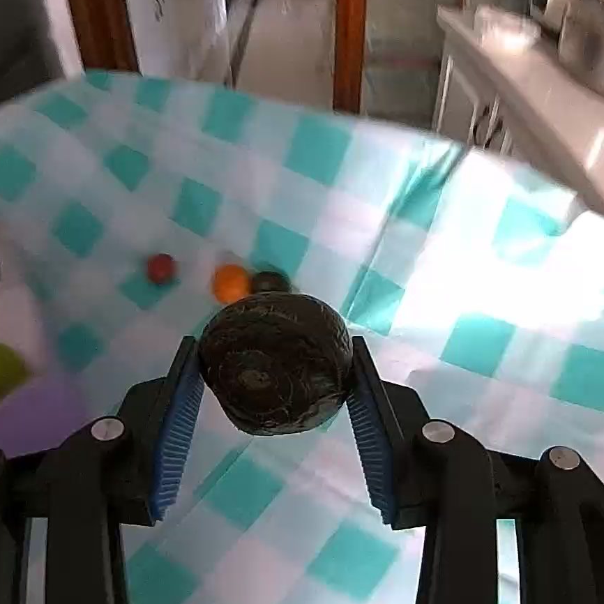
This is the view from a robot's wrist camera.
### Could you check which is nearer to the camera, the dark brown round fruit or the box?
dark brown round fruit

### Does the dark brown round fruit measure less than 2 cm from side to side?
No

### Give me the range from the camera to the checked tablecloth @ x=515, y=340. Measure in centimetres.
33.3

